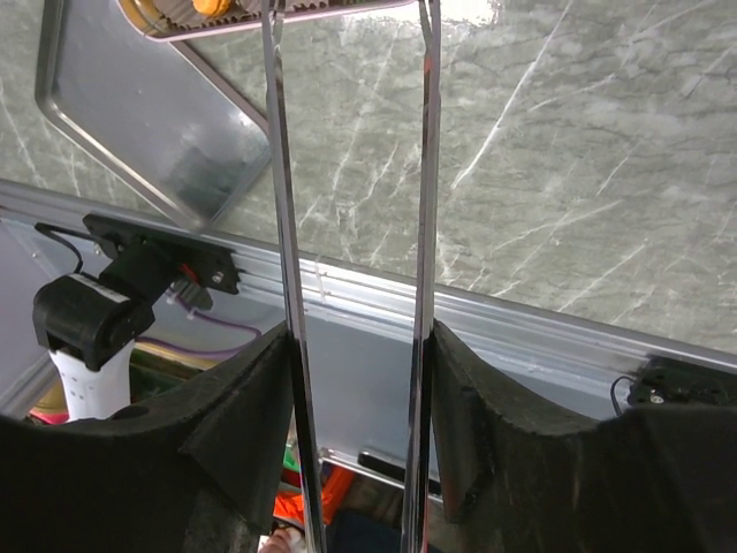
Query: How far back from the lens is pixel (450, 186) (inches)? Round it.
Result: That's 13 in.
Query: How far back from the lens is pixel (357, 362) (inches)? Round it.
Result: That's 22 in.
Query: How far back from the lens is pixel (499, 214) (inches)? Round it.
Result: That's 13 in.
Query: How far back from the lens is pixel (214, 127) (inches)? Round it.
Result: That's 14 in.
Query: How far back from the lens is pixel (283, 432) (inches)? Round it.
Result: That's 5 in.
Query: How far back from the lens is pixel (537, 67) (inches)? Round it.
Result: That's 10 in.
